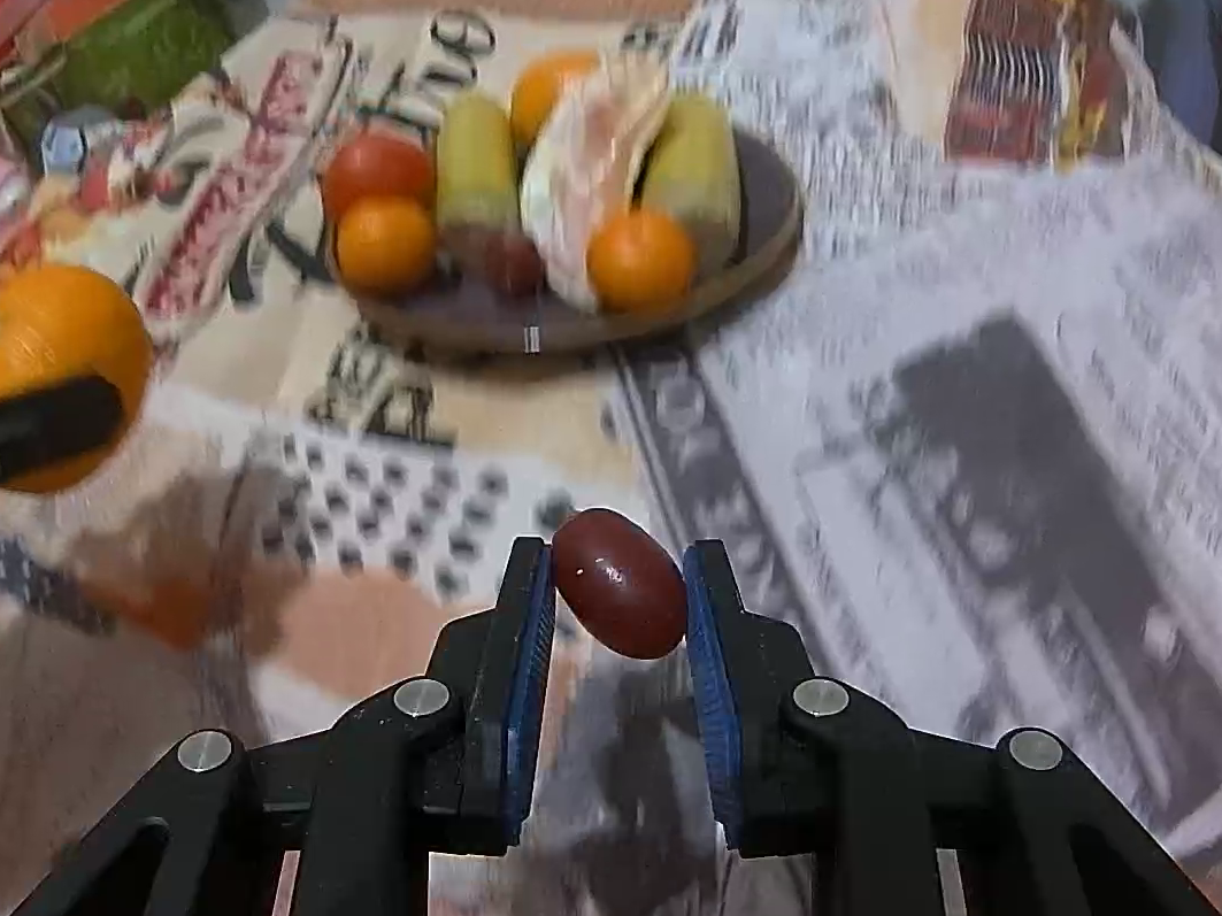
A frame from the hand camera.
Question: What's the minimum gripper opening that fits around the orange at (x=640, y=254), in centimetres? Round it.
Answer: 3 cm

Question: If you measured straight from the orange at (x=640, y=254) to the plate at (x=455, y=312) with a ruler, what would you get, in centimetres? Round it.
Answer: 7 cm

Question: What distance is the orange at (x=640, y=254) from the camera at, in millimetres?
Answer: 217 mm

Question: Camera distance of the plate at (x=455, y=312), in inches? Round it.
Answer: 10 in

